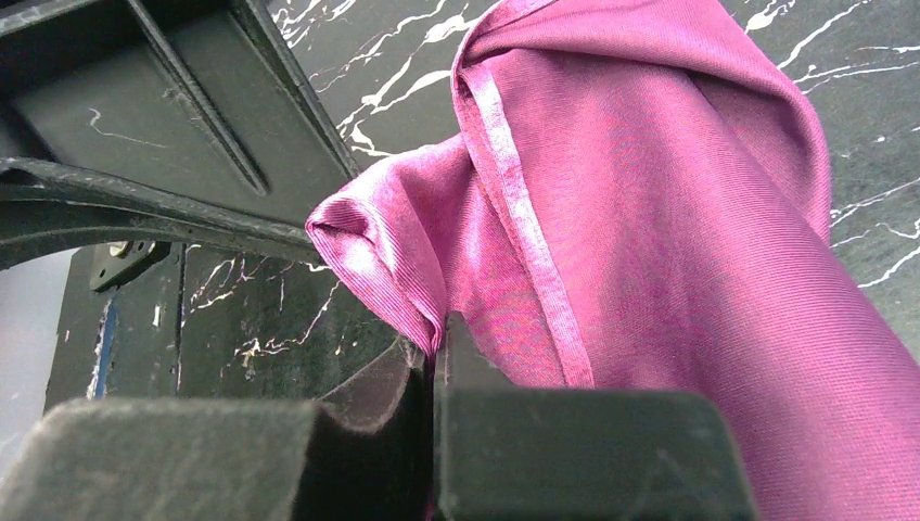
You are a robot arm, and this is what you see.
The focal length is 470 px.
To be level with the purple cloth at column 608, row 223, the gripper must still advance 18 mm.
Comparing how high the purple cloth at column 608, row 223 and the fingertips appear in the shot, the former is higher.
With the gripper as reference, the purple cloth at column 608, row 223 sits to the right.
